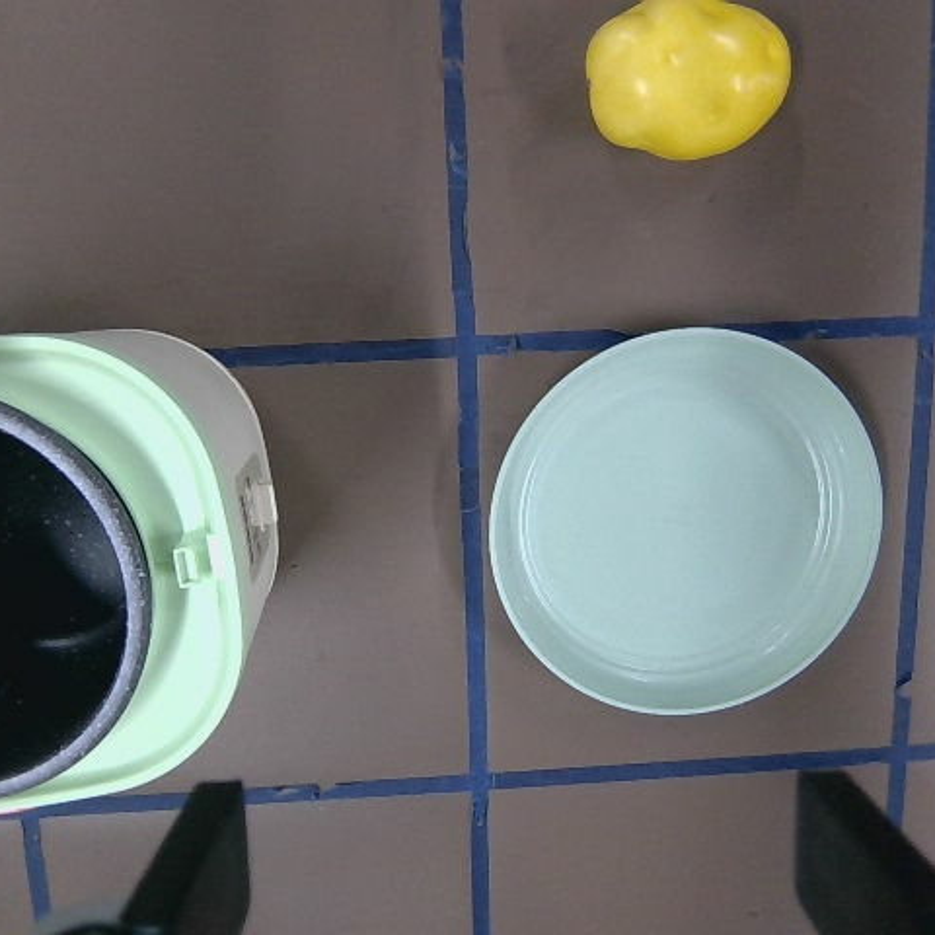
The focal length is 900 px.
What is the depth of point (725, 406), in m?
0.454
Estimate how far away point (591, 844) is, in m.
0.510
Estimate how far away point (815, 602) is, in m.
0.472
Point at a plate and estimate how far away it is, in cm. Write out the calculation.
Pixel: (684, 536)
Opposite edges: (491, 522), (881, 522)
Apparent size = 881 - 491 = 390 px
Real size ≈ 20.0 cm
Distance = focal length * real size / apparent size = 900 * 20.0 / 390 = 46.2 cm
